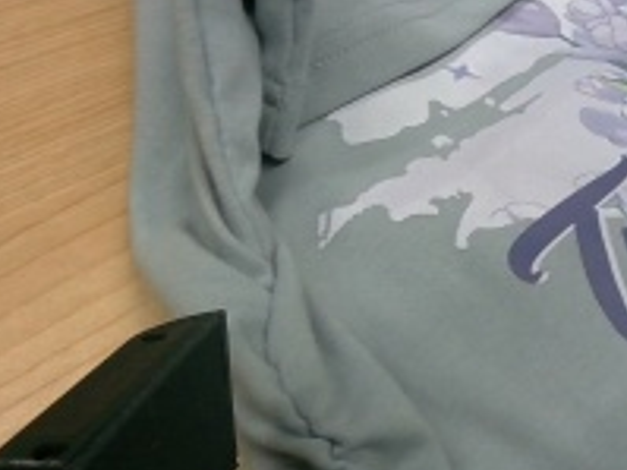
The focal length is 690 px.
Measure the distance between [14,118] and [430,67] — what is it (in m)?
0.102

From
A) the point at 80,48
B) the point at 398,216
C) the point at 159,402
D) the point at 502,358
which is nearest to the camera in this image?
the point at 159,402

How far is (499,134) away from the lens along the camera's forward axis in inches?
6.51

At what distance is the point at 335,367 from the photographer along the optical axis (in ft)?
0.362

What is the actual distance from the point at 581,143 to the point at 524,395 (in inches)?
2.74

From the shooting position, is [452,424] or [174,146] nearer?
[452,424]

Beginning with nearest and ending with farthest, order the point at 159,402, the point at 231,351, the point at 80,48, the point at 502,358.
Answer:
the point at 159,402 < the point at 231,351 < the point at 502,358 < the point at 80,48

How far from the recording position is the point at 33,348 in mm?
142

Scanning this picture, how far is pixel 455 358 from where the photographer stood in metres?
0.131

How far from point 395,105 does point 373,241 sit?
42 mm

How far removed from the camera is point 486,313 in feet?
0.447

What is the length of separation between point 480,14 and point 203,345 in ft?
0.467

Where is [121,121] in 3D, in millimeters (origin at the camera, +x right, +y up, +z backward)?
(-45, 27, -179)

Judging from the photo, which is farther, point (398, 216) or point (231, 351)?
point (398, 216)

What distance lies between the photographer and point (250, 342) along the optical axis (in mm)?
112

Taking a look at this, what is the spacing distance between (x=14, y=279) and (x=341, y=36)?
0.092 metres

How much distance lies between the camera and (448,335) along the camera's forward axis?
0.440ft

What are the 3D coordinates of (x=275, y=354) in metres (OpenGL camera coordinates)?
(-0.006, -0.019, -0.109)

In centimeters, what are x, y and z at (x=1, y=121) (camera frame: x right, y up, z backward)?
(-7.3, 2.6, -18.2)

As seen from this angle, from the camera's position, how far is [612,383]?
0.124 m

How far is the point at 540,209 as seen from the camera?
0.494 feet

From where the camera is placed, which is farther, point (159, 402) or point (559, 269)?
point (559, 269)

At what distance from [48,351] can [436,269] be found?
0.078m
